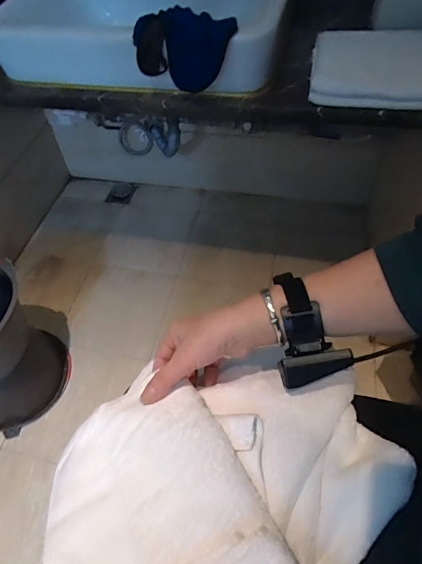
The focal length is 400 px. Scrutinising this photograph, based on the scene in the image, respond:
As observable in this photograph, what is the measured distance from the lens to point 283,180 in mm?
1542

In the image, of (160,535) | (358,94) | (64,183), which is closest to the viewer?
(160,535)

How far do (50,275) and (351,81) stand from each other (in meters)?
1.035

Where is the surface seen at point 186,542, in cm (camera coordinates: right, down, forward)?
(-2.1, 20.8, 33.5)

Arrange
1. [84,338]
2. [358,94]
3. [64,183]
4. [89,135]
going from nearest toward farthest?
[358,94], [84,338], [89,135], [64,183]

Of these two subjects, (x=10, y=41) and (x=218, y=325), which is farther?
(x=10, y=41)

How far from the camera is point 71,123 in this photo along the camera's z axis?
4.486ft

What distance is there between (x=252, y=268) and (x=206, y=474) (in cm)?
93.7

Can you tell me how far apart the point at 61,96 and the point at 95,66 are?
0.093m

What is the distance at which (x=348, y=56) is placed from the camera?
25.22 inches

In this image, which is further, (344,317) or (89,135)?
(89,135)

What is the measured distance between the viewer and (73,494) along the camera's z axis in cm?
38.3

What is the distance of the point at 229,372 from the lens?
1.601 ft

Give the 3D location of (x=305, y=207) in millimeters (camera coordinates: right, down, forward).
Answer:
(344, -276, 1456)

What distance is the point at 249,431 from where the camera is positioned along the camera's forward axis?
387mm

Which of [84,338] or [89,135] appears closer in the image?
[84,338]

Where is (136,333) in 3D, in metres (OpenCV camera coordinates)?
(-0.219, 0.147, 1.174)

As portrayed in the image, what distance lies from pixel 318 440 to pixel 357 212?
1194 millimetres

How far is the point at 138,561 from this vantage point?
1.090 ft

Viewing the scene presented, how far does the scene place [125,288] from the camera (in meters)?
1.289

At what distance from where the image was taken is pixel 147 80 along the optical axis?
0.661 meters

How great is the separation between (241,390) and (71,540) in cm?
20.3

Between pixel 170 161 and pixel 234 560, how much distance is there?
1.324m
